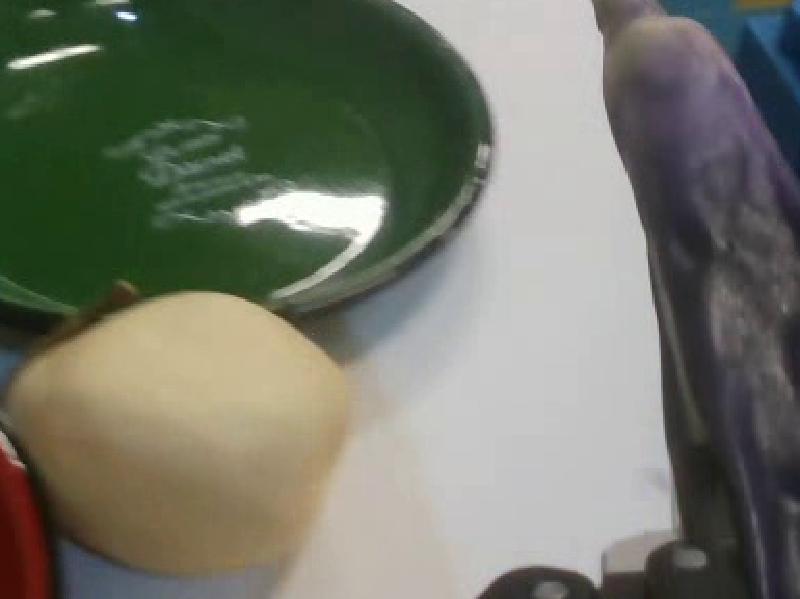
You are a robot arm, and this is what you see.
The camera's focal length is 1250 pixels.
- Interpolating halfway from the yellow fruit at 181,427 toward the eggplant, is the new point to the right or left of where you started?
- right
- If this image were projected onto a thin screen and watched from in front of the screen, would the yellow fruit at 181,427 appear to the right or left of the eggplant?
- left
- Adding atmospheric haze in post, where far objects fade toward gray, which of the eggplant or the yellow fruit at 181,427 would keep more of its original color?
- the eggplant
- For a narrow frame that holds only half the photo, left or right, which half should go in so the part of the green plate at 165,125 is excluded?
- right
